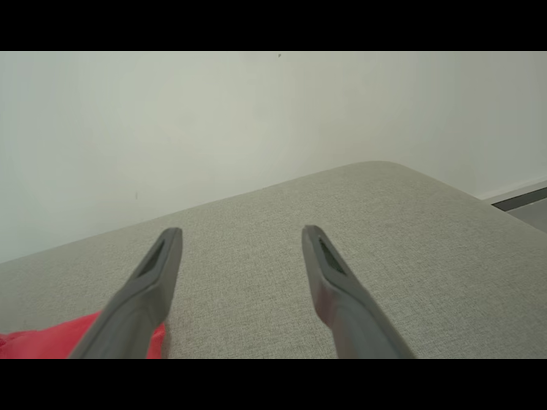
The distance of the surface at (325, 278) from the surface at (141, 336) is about 52 millimetres.
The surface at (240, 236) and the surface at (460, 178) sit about 699 millimetres from each other.
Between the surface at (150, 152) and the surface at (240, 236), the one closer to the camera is the surface at (240, 236).
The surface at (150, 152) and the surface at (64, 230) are 277 millimetres apart.
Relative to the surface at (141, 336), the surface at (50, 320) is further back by 229 millimetres.
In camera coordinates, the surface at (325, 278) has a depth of 89 millimetres.
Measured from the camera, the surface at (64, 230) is 651 millimetres away.
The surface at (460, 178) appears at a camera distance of 819 millimetres.
